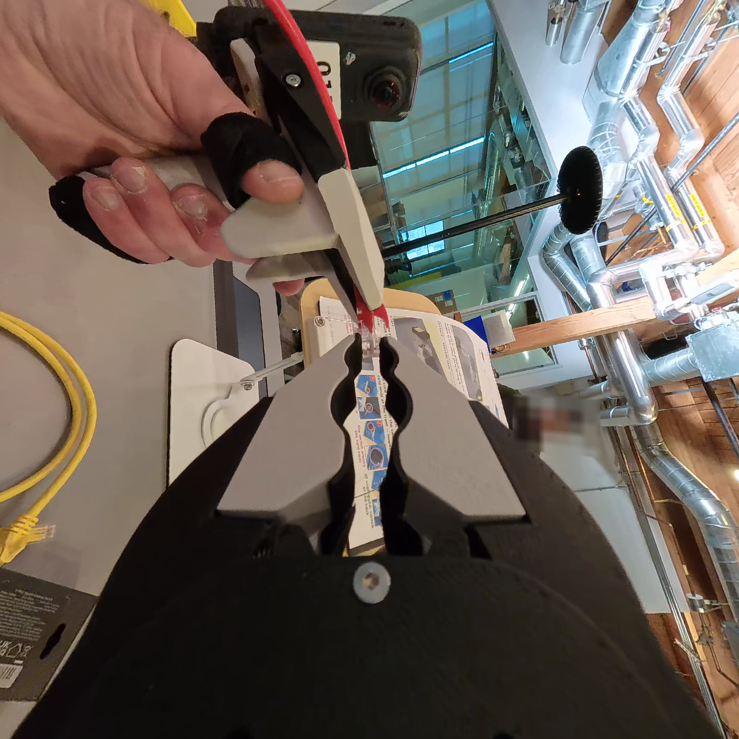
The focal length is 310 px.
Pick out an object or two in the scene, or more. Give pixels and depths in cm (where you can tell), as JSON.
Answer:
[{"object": "grey table", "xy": [120, 300], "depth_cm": 32.1}, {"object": "black box", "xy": [28, 624], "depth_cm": 18.8}, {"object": "yellow ethernet cord", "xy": [76, 400]}]

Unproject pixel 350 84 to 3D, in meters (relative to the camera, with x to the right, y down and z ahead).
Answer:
(-0.011, -0.167, 0.182)

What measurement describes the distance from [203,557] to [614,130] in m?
3.70

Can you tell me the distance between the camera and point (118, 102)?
12.4 cm

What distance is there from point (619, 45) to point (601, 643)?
3.80 metres

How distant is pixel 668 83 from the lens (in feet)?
7.26

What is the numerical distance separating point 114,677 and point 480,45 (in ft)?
20.81

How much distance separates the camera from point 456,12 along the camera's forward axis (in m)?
3.87

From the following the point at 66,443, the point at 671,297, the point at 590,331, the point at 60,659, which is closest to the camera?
the point at 60,659

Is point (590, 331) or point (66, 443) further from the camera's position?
point (590, 331)

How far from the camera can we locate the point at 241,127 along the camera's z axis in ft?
0.39

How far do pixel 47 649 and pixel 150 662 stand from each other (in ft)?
0.88

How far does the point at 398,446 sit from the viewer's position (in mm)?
79

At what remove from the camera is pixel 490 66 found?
179.69 inches

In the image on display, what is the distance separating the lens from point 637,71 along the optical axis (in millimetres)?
2195

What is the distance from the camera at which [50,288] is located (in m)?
0.26

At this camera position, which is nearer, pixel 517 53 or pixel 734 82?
pixel 734 82

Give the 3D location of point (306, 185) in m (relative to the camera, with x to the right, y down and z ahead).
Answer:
(-0.027, -0.078, 0.131)
